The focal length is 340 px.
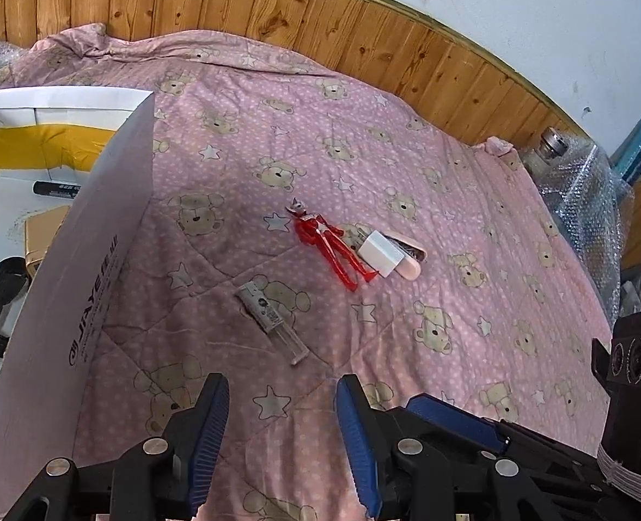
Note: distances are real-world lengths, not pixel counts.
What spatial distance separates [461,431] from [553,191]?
2.719 ft

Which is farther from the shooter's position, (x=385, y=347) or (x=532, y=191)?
(x=532, y=191)

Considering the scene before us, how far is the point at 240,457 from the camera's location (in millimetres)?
204

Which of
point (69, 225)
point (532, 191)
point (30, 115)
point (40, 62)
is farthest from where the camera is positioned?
point (532, 191)

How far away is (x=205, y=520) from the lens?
0.159 metres

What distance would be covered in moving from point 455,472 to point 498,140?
32.24 inches

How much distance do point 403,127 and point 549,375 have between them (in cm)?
50.4

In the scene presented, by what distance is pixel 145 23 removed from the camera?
0.452 metres

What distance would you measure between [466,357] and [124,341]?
0.341 m

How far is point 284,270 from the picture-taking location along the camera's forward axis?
1.044 feet

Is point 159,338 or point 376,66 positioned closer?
point 159,338

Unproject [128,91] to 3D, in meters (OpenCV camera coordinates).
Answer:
(-0.154, -0.148, 0.221)

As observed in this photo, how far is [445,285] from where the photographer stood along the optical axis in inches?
15.18

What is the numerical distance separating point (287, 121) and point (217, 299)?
33.3 cm

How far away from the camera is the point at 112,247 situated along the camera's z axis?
0.219 meters

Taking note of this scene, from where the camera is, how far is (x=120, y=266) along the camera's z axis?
251 mm

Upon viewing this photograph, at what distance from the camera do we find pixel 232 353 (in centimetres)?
25.0

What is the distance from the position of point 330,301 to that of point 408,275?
0.107m

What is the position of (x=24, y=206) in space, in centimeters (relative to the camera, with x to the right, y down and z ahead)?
(-30.9, -6.9, 24.9)

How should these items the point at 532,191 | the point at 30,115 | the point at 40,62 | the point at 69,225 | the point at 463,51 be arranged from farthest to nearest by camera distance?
1. the point at 532,191
2. the point at 463,51
3. the point at 40,62
4. the point at 30,115
5. the point at 69,225

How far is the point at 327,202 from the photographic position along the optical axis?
396mm

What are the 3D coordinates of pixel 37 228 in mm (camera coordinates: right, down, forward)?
(-225, -34, 198)
